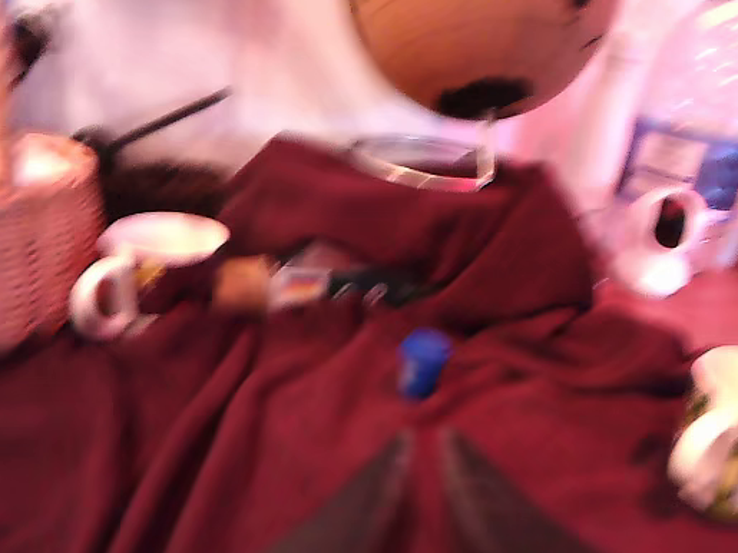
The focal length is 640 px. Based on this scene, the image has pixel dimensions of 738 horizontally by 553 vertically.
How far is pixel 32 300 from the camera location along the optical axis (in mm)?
449

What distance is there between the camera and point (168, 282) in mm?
462

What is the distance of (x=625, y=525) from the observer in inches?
14.44

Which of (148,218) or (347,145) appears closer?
(148,218)

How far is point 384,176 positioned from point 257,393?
0.715 ft

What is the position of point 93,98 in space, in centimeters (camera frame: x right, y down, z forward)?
(-25.1, -16.3, 61.6)

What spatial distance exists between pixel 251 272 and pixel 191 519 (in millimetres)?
236

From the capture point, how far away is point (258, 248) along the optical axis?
1.712 ft

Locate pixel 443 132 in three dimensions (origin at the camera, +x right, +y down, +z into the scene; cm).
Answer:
(8.7, -16.8, 76.3)

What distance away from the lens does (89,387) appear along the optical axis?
0.415 m

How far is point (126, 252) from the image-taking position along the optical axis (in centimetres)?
45.4

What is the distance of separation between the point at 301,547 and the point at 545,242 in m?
0.478

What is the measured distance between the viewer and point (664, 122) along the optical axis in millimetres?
755

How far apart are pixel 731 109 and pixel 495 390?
0.488 m

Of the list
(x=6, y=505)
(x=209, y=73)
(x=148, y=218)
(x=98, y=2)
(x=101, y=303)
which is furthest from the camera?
(x=209, y=73)

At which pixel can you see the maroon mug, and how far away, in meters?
(129, 265), 0.454 meters

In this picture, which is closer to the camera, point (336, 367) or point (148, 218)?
point (336, 367)

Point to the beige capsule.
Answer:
(241, 284)

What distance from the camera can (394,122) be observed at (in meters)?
0.749
